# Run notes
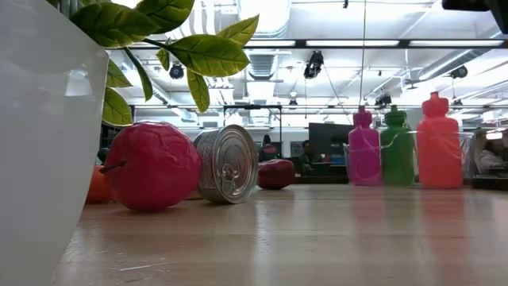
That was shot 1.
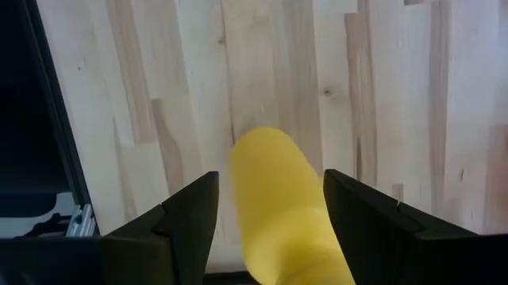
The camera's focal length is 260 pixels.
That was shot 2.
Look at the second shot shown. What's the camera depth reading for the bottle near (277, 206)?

15.7 cm

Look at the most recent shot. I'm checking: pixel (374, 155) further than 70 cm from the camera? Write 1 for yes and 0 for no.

0

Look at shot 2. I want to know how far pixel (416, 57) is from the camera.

25.6 cm

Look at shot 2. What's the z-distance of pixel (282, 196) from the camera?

16.4 cm

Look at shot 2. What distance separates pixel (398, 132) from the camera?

27.4 cm

